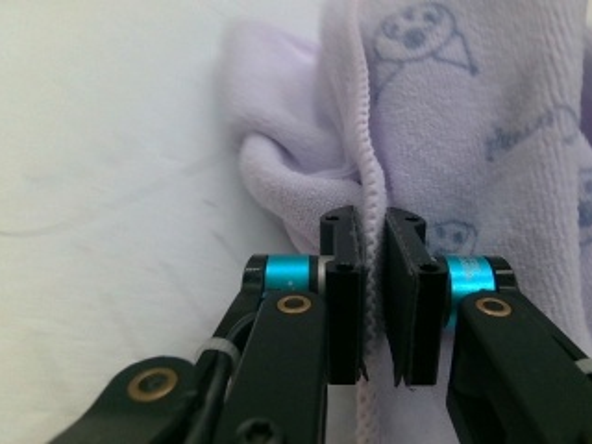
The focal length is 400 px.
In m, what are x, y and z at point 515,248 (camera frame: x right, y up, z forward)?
(0.052, -0.006, 0.092)

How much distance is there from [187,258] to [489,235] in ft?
0.310

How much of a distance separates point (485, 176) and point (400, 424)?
6.5cm

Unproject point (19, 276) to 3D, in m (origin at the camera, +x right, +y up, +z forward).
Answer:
(-0.085, -0.017, 0.130)

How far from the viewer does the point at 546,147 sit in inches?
3.44

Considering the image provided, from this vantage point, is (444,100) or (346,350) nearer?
(346,350)

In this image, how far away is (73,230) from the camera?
0.142 meters

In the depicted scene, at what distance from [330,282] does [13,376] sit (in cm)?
9.3

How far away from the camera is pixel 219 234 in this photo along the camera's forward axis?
0.476 ft

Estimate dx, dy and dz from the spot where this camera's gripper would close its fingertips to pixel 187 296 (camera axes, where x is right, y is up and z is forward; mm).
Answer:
(-53, -16, 17)

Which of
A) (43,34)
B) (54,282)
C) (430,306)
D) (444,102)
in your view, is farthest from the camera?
(43,34)

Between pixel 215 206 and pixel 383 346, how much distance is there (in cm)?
8.5

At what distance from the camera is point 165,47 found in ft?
0.699

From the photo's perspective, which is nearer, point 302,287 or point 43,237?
point 302,287

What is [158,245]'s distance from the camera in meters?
0.140

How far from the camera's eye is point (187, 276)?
134mm

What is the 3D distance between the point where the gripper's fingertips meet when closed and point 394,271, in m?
0.026

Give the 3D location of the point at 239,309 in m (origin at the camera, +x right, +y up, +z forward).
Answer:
(-0.010, -0.017, 0.077)

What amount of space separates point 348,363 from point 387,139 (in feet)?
0.204

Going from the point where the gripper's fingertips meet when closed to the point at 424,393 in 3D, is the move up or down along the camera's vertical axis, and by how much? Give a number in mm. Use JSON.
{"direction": "down", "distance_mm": 33}

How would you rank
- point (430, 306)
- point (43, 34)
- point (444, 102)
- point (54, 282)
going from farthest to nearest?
1. point (43, 34)
2. point (54, 282)
3. point (444, 102)
4. point (430, 306)

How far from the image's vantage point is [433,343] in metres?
0.078

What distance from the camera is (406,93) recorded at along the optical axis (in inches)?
4.29

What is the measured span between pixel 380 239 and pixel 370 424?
42 mm

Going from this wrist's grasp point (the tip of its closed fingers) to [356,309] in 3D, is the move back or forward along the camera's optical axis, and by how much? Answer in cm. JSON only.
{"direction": "back", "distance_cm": 3.4}

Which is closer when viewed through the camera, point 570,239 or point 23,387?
point 570,239

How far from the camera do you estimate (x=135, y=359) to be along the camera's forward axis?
117mm
